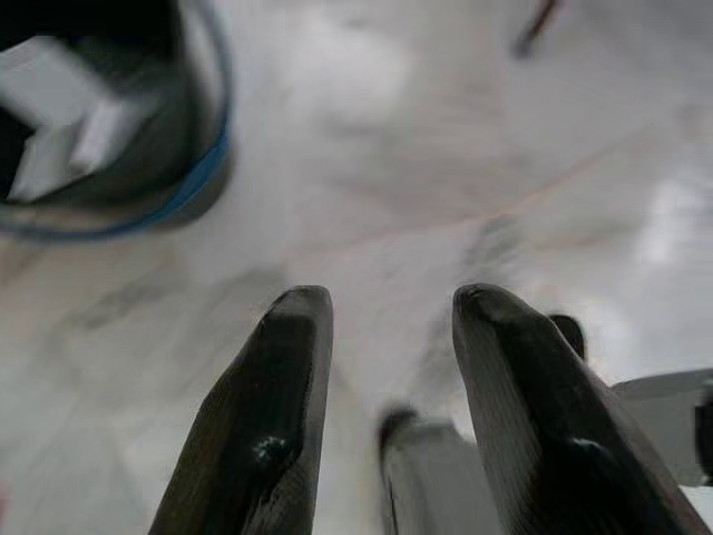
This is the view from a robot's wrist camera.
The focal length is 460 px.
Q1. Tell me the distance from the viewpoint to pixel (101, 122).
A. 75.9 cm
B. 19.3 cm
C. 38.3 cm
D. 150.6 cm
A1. C. 38.3 cm

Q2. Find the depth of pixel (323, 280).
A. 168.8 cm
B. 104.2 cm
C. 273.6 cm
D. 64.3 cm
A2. D. 64.3 cm

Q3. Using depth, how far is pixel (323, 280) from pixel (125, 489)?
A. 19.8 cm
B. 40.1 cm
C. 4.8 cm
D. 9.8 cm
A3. B. 40.1 cm

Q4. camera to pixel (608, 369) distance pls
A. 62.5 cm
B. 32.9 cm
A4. A. 62.5 cm

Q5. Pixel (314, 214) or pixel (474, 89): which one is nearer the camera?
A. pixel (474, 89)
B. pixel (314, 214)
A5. B. pixel (314, 214)

